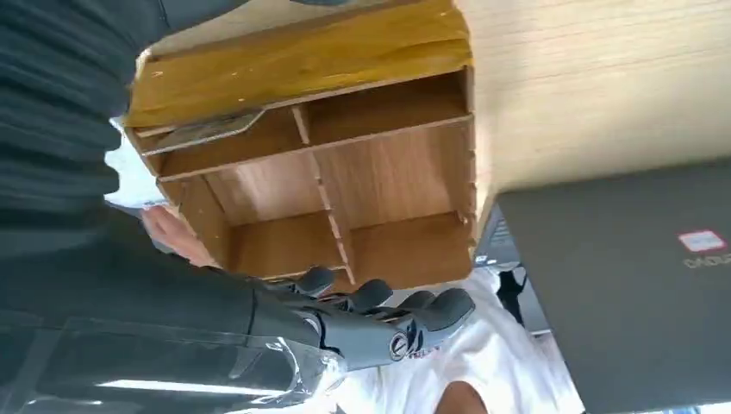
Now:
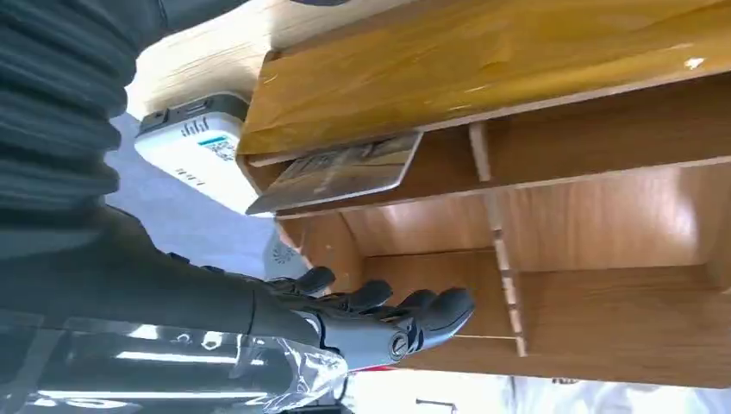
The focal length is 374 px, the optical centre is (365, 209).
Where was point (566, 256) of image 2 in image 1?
[378, 211]
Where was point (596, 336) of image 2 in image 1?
[397, 261]
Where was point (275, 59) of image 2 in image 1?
[153, 61]
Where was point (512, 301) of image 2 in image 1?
[337, 234]
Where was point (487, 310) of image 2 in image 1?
[324, 250]
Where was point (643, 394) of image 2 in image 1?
[473, 355]
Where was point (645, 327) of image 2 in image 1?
[425, 250]
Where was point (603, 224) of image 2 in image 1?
[395, 185]
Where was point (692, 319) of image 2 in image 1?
[449, 241]
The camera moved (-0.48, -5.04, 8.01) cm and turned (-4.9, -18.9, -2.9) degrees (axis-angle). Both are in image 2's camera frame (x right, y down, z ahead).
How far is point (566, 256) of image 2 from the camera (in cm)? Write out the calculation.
Same point in image 1: (378, 211)
Lens distortion: small
With the camera's turn undone = (378, 211) rotated by (4.9, 18.9, 2.9) degrees = (509, 182)
Disparity in y = 182 − 256 = -74 px
Pixels from centre = 182 − 209 = -27 px
Depth = (focal length × move down − pixels from centre × move ahead) / disparity = (374 × (-5.04) − (-27) × 8.01) / (-74) = (-1884.96 − (-216.27)) / (-74) = -1668.69 / (-74) = 22.5 cm
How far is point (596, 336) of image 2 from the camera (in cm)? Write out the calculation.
Same point in image 1: (397, 261)
Lens distortion: small
With the camera's turn undone = (397, 261) rotated by (4.9, 18.9, 2.9) degrees = (527, 237)
Disparity in y = 237 − 336 = -99 px
Pixels from centre = 237 − 209 = 28 px
Depth = (focal length × move down − pixels from centre × move ahead) / disparity = (374 × (-5.04) − 28 × 8.01) / (-99) = (-1884.96 − 224.28) / (-99) = -2109.24 / (-99) = 21.3 cm
